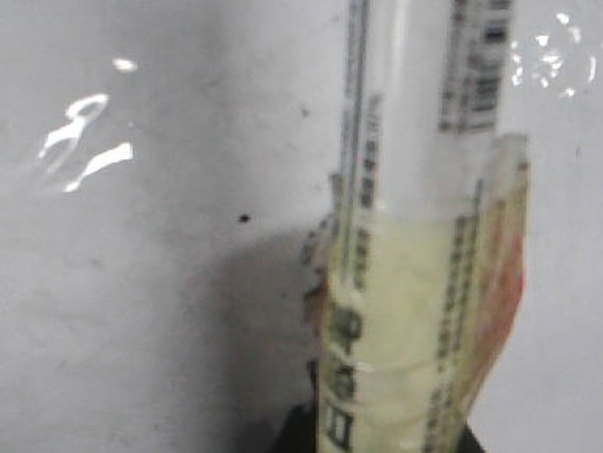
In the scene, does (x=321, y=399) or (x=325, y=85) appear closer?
(x=321, y=399)

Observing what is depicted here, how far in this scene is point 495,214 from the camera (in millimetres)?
91

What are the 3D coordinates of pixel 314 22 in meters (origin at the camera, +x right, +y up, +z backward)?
(0.002, 0.030, -0.116)

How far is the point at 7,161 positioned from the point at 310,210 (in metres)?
0.043

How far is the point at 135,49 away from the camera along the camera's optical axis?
10.5 centimetres

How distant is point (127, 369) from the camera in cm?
11.3

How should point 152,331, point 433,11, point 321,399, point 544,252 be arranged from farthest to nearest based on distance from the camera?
point 544,252 → point 152,331 → point 321,399 → point 433,11

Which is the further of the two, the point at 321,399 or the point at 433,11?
the point at 321,399

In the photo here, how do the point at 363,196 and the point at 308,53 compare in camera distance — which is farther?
the point at 308,53

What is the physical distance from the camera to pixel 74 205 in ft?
0.346

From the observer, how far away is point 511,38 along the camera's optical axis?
0.440 feet

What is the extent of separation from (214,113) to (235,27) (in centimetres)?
1.2

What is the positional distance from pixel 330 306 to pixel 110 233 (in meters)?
0.037

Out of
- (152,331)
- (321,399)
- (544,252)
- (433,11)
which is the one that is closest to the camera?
(433,11)

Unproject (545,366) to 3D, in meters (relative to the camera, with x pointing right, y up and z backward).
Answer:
(0.051, -0.029, -0.155)

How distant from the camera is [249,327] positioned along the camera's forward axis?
0.121 metres

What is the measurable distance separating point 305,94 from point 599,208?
7.2 cm

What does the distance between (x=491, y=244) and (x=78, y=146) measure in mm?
55

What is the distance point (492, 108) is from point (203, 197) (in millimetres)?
50

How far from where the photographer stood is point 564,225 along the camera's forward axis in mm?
150

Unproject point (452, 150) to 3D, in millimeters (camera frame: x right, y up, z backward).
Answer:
(15, 8, -76)

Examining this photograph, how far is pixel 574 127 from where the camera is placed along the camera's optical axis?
14.6 cm

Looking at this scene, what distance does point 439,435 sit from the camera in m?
0.090
